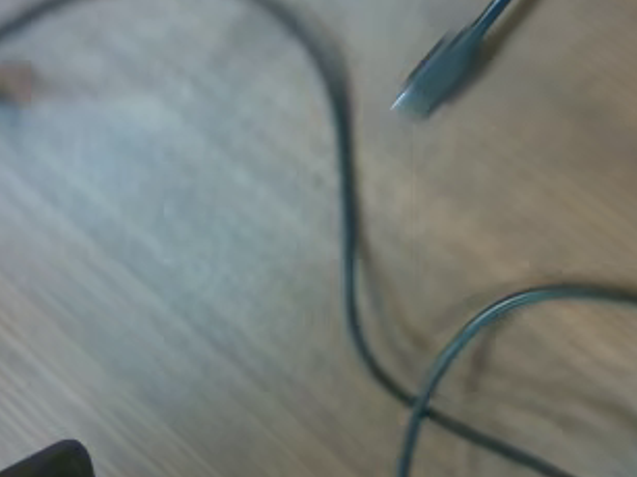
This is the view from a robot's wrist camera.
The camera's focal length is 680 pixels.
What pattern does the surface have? Faint diagonal streaks, like wood grain
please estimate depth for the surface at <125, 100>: Roughly 22.8 centimetres.
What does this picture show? A blurry close view of dark cables and a cable connector lying on a streaked, wood-like surface.
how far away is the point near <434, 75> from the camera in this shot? Around 16.9 centimetres.
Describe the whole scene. Dark cables curve across a brownish-grey surface with faint diagonal streaks, and two stretches of cable cross near the lower right. A connector on the end of a cable points in from the top right. The picture is blurry, with a dark tip at the bottom left corner and a small brownish blur at the left edge.
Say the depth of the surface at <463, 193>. I'd estimate 17.5 centimetres.
